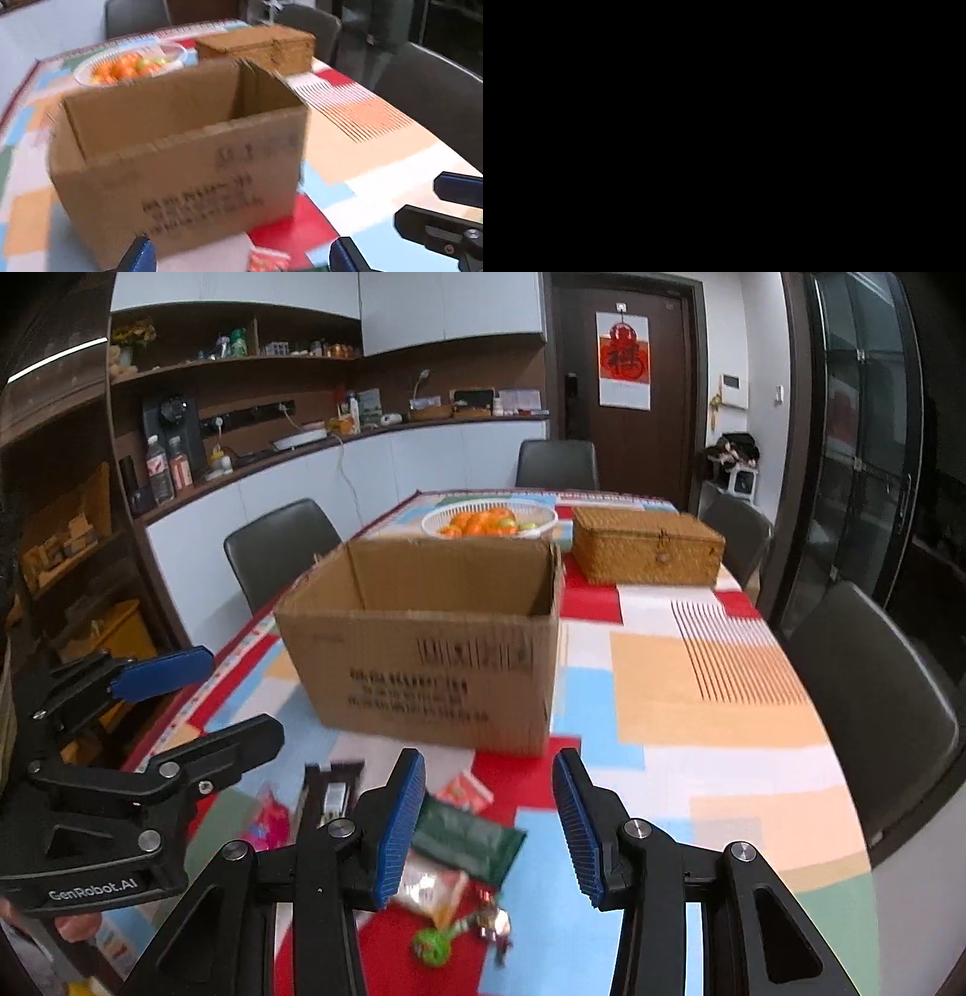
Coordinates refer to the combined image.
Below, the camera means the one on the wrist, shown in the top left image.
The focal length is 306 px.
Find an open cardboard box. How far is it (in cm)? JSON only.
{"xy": [177, 153], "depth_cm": 23.4}
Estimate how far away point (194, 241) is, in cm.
31.1
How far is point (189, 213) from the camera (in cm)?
28.1
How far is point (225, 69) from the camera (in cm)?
36.3
